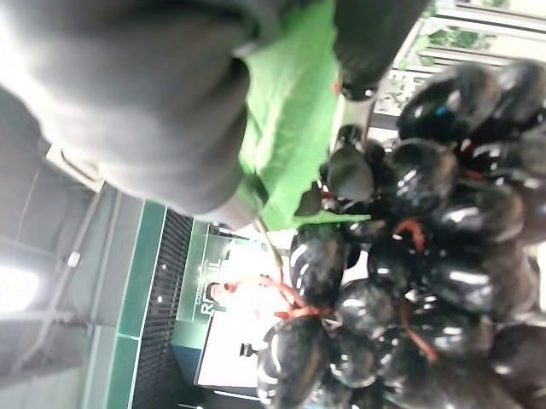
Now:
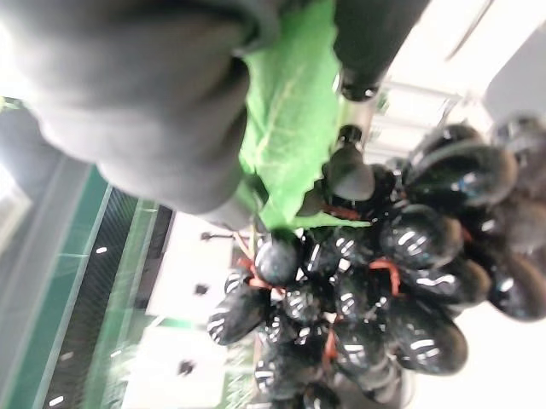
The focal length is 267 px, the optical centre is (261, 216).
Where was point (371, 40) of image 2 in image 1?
on the gripper
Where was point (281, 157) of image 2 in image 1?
moved
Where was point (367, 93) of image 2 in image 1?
on the gripper
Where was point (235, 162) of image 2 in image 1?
on the gripper
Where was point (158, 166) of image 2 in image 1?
on the gripper
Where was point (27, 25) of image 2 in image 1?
on the gripper
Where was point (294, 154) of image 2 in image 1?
moved
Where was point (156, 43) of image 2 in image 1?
on the gripper
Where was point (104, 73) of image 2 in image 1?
on the gripper
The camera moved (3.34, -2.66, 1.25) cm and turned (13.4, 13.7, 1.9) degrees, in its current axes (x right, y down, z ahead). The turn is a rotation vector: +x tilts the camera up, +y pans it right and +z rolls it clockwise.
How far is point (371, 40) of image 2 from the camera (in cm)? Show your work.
Same point in image 1: it moves with the camera, so can't triangulate
Depth ≈ 8.3 cm
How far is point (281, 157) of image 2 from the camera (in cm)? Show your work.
Same point in image 1: it moved, so can't triangulate
Depth ≈ 9.5 cm
